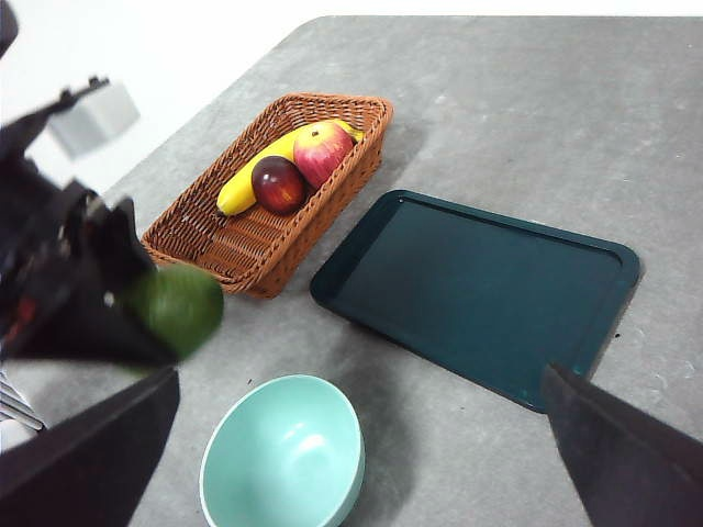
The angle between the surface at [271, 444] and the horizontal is 50 deg.
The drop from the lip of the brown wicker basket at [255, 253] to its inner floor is 0.053 meters.
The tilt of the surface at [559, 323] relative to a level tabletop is 1 deg.
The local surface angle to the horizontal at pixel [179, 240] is 66 deg.
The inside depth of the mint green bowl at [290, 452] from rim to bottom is 0.054 meters.
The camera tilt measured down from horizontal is 45 deg.
